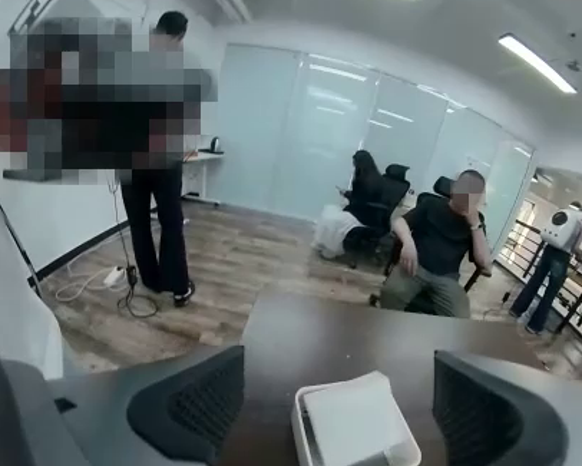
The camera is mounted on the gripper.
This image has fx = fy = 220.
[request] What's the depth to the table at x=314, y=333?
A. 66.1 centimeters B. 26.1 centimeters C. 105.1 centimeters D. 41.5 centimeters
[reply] D. 41.5 centimeters
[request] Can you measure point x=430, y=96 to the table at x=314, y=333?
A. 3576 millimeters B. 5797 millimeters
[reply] A. 3576 millimeters
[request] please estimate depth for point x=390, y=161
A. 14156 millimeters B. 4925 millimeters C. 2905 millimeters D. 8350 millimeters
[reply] C. 2905 millimeters
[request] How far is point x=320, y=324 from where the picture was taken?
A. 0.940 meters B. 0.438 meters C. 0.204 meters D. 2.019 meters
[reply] B. 0.438 meters
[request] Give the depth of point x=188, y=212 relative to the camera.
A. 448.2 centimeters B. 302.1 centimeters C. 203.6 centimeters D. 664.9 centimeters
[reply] B. 302.1 centimeters
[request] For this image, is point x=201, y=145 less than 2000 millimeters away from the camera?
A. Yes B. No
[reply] B. No
